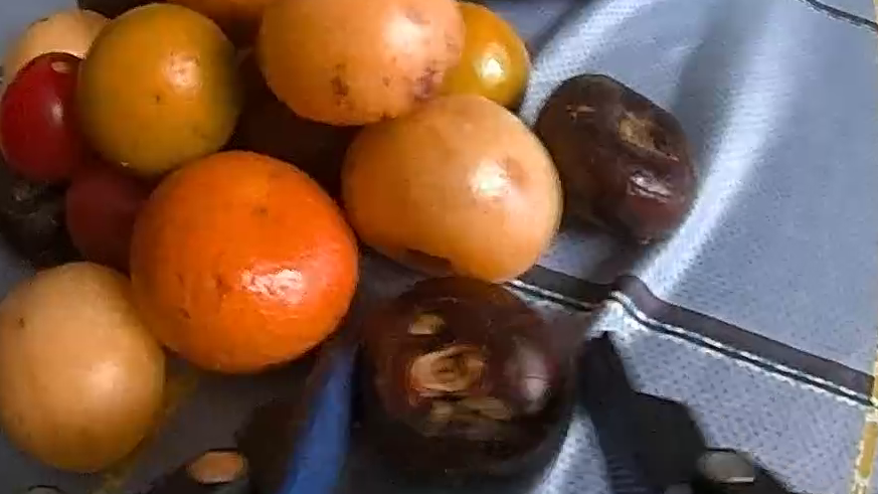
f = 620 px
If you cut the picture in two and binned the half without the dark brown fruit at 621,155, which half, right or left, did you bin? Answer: Left
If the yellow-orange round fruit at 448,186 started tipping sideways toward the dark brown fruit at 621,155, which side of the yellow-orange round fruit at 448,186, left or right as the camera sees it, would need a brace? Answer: Right
